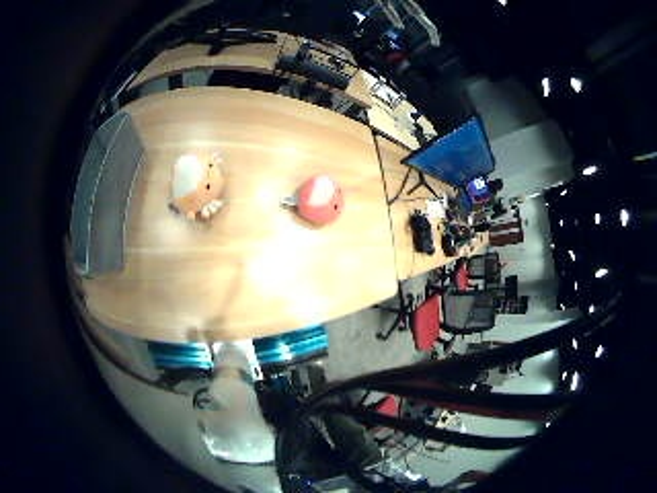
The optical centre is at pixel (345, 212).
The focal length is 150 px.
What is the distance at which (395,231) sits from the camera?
2.232 feet

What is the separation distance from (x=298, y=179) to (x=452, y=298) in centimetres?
194.2

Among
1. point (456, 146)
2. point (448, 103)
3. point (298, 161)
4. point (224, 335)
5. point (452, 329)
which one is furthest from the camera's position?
point (448, 103)

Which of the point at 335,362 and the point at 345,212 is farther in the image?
the point at 335,362

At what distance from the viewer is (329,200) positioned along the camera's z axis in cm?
35.9

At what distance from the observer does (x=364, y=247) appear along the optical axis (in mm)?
504

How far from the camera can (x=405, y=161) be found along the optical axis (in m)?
0.605

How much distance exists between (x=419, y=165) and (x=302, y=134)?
531 millimetres

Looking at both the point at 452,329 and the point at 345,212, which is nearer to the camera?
the point at 345,212

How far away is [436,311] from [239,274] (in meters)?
1.541

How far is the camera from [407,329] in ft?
5.073

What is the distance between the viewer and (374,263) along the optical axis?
0.514 metres

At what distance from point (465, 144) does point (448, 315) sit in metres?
1.658

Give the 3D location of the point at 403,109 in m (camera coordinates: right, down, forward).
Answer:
(0.514, -0.971, 1.047)

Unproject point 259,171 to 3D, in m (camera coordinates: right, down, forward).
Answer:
(-0.217, -0.142, 0.364)

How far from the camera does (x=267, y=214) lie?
1.179ft

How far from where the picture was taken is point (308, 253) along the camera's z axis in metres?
0.399

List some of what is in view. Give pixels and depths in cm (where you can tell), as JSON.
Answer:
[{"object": "clear grey container", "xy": [103, 196]}, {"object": "pink-red toy", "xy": [317, 198], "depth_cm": 34.7}, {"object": "wooden table", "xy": [247, 268], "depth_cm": 31.1}, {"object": "red chair", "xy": [428, 319], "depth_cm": 106.9}, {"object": "blue board", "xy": [452, 155], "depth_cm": 58.8}]
